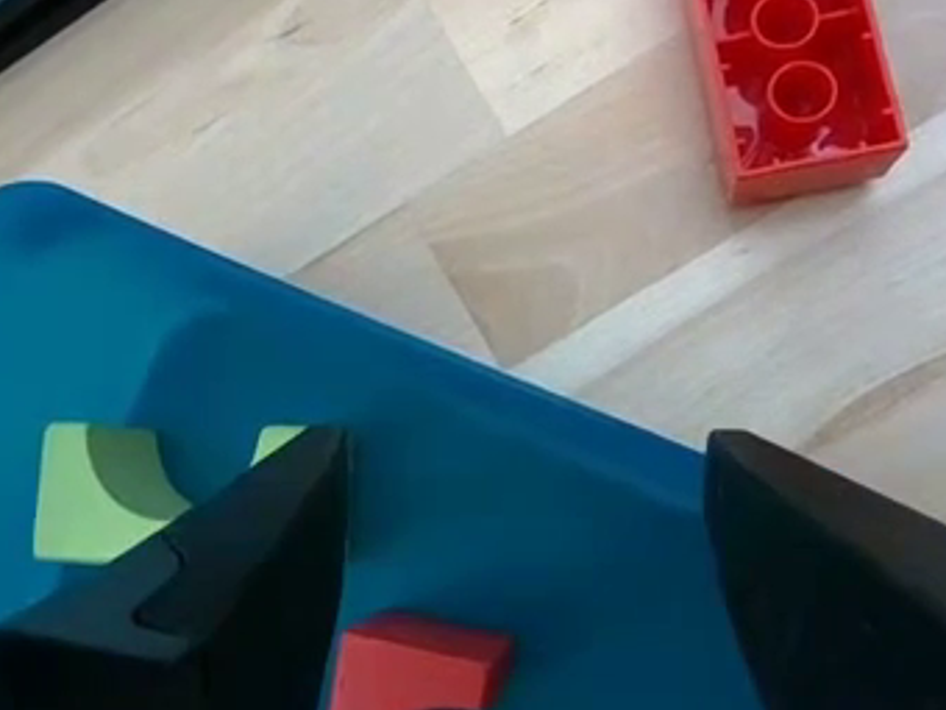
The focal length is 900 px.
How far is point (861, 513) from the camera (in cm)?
8.0
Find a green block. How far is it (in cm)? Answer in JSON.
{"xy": [109, 499], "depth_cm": 18.3}
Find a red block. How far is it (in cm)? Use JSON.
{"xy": [794, 71], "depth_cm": 17.9}
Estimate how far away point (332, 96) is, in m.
0.23
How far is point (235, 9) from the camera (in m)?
0.24
